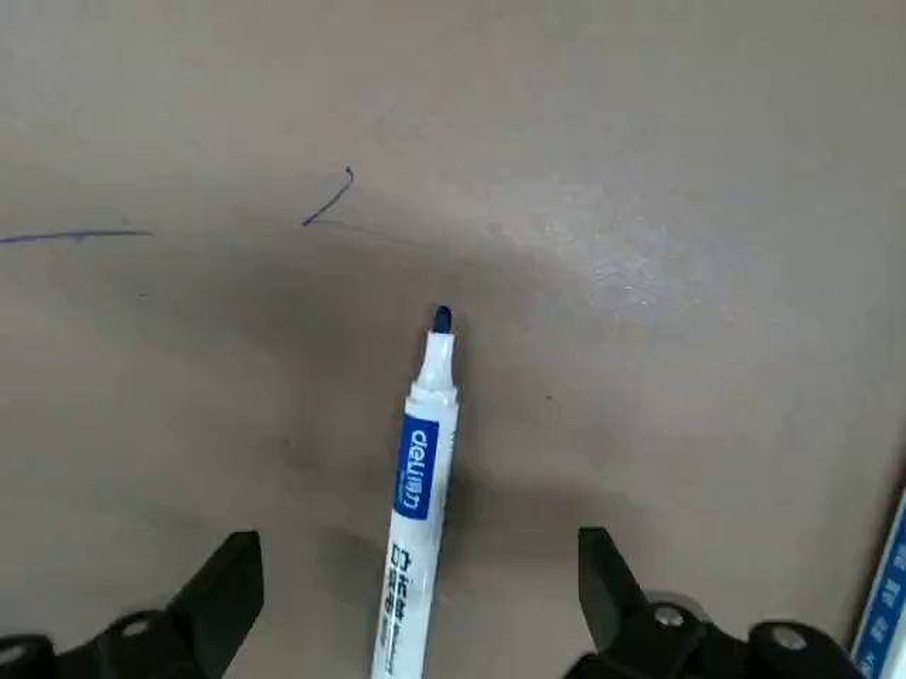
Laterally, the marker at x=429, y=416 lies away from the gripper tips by 2 mm right.
